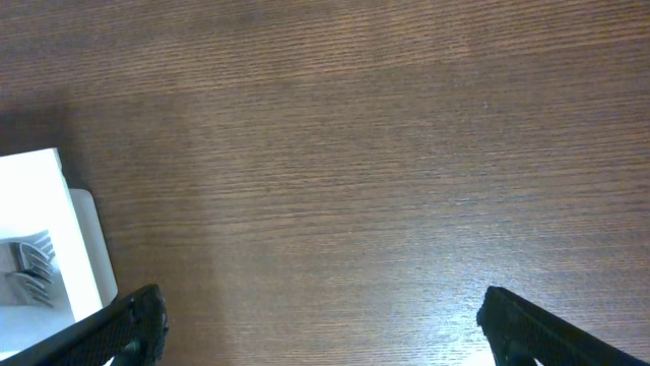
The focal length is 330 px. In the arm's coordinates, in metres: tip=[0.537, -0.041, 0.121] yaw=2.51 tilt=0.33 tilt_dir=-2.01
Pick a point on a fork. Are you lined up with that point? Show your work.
Fork: pixel (23, 290)
Going straight down, the gripper lands at: (334, 213)
Gap right in the picture ≈ -0.220 m
Gap up in the picture ≈ -0.060 m
Picture right, in the arm's axes = (cos(yaw), sin(yaw)) = (cos(2.51), sin(2.51)) = (-0.807, 0.590)
Picture up, in the arm's axes = (-sin(yaw), cos(yaw)) = (-0.590, -0.807)
Move = gap right · picture right + gap up · picture up = -0.220 · (-0.807, 0.590) + (-0.060) · (-0.590, -0.807) = (0.213, -0.081) m
New position = tip + move = (0.537, -0.041) + (0.213, -0.081) = (0.750, -0.122) m
Length of the move = √(0.213² + (-0.081)²) = 0.228 m
Lined up (within 0.02 m)? 0.228 ≥ 0.02, so no
